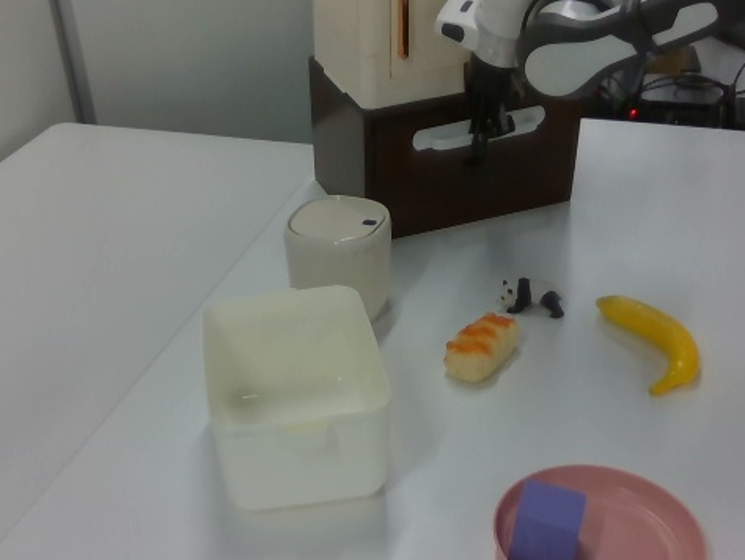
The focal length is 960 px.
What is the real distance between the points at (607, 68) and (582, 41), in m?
0.041
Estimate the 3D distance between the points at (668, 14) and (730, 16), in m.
0.057
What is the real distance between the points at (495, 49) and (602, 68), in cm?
18.0
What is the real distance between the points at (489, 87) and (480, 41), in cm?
7.1
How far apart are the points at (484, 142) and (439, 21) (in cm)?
21.6
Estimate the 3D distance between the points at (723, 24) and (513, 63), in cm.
28.9
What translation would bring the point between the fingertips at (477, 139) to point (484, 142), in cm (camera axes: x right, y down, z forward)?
0.8, 0.9, -1.8
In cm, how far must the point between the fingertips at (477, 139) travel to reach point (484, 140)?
2.7
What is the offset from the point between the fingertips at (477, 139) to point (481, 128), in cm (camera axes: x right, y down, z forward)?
-0.3, -0.3, -5.3
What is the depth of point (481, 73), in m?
1.227
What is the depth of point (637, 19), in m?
0.978
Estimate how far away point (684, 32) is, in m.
0.968
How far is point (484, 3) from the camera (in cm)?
114.9
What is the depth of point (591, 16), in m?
1.028
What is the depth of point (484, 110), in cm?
129.6
